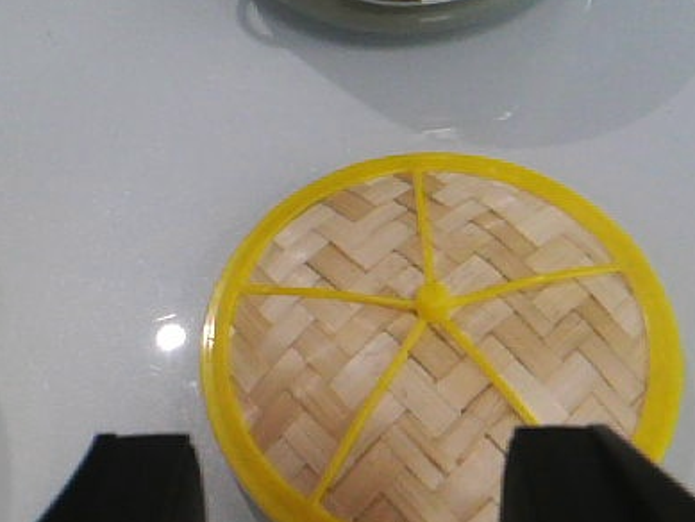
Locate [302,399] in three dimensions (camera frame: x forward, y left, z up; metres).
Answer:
(0.390, 0.020, -0.061)

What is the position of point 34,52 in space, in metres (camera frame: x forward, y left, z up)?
(0.566, 0.202, 0.134)

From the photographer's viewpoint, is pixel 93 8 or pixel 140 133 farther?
pixel 93 8

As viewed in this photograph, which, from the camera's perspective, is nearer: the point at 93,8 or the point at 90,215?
the point at 90,215

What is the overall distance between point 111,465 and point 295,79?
0.46 m

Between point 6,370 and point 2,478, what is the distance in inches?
2.21

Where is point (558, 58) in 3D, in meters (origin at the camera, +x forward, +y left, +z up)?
(0.532, -0.127, 0.122)

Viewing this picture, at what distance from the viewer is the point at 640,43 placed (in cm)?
53.4

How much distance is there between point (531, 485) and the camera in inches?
3.93

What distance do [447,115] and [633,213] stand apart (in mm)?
119

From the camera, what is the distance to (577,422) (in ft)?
1.23

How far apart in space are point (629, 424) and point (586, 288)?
6.6 cm

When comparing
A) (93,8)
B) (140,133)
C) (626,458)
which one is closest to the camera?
(626,458)

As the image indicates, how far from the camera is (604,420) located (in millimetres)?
379

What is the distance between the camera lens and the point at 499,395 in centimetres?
37.7

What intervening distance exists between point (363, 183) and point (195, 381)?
0.13 meters

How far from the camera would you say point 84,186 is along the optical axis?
1.645ft

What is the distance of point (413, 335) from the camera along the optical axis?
15.38 inches

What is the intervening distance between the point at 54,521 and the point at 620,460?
0.200 feet

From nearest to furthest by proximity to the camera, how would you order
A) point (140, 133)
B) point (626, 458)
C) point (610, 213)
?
point (626, 458) < point (610, 213) < point (140, 133)

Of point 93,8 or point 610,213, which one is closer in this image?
point 610,213

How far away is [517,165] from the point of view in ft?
1.52

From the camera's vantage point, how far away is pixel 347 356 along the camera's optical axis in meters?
0.39
